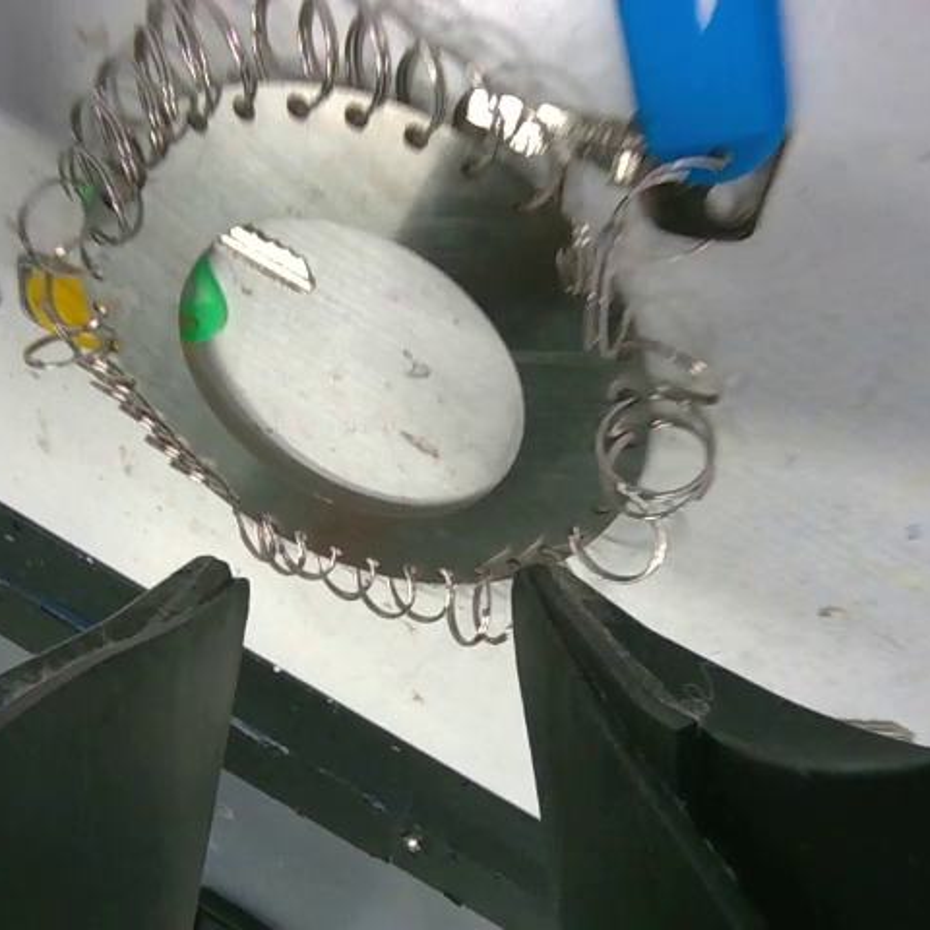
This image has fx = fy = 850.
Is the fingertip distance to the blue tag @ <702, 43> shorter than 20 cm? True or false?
true
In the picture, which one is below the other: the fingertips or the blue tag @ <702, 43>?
the fingertips
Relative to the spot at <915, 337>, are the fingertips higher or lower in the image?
lower
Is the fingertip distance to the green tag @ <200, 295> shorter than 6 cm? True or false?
false
